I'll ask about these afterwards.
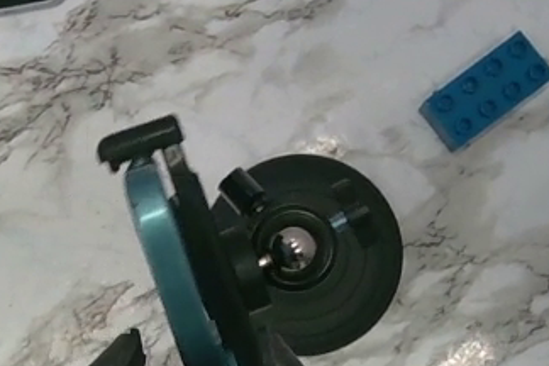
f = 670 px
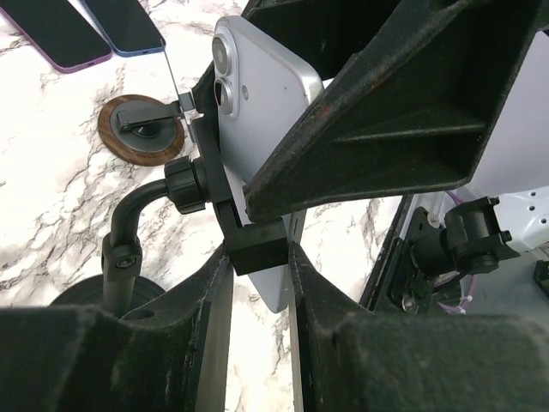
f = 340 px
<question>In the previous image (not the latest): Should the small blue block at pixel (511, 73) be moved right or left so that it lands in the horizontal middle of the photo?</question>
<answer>Left.</answer>
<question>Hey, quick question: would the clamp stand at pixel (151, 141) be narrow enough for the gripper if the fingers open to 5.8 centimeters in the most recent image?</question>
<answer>No.</answer>
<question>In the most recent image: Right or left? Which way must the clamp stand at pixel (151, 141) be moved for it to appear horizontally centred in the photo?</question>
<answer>Right.</answer>
